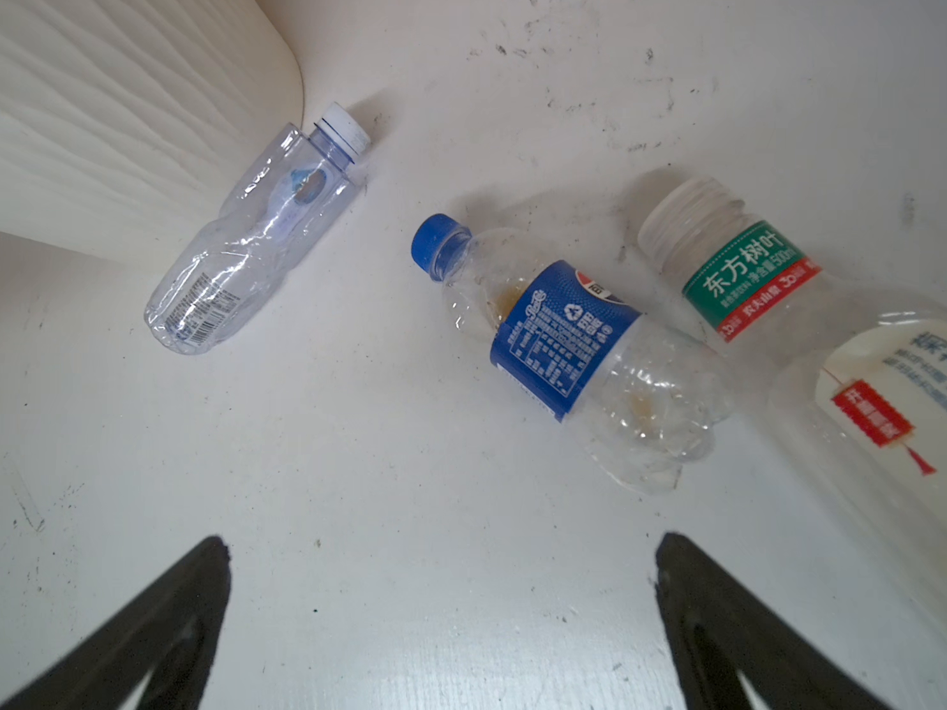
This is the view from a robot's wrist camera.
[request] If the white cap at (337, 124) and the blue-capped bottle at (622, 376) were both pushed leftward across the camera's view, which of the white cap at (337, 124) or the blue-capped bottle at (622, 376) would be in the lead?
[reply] the white cap
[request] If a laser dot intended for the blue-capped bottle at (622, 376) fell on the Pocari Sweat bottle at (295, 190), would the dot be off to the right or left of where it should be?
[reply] left
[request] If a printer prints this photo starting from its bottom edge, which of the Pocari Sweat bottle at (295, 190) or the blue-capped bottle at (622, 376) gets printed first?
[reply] the blue-capped bottle
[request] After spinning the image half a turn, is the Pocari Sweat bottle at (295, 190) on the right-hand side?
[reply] yes
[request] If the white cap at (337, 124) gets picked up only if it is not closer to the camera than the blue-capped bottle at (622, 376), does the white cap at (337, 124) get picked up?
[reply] yes
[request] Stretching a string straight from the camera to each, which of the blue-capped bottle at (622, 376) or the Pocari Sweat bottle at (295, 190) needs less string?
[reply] the blue-capped bottle
